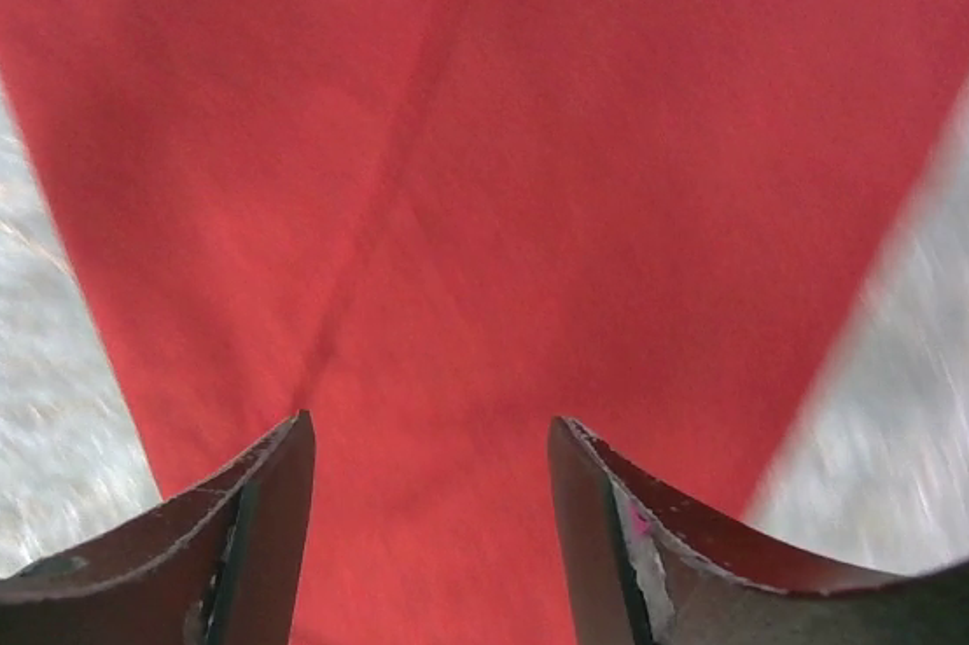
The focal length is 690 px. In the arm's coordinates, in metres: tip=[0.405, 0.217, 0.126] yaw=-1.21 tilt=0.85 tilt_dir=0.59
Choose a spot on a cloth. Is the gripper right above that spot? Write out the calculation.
Cloth: pixel (439, 186)
Spot straight below the gripper: (506, 382)
Offset right in the picture: about -0.025 m
Offset up in the picture: about 0.073 m
Picture right, in the arm's axes = (cos(yaw), sin(yaw)) = (cos(-1.21), sin(-1.21)) = (0.353, -0.936)
Picture up, in the arm's axes = (-sin(yaw), cos(yaw)) = (0.936, 0.353)
Move = offset right * picture right + offset up * picture up = -0.025 * (0.353, -0.936) + 0.073 * (0.936, 0.353) = (0.060, 0.049) m
Goal = tip + move = (0.405, 0.217) + (0.060, 0.049) = (0.465, 0.266) m
Length of the move = sqrt(0.060^2 + 0.049^2) = 0.077 m
Lined up (within 0.02 m)? 0.077 >= 0.02, so no
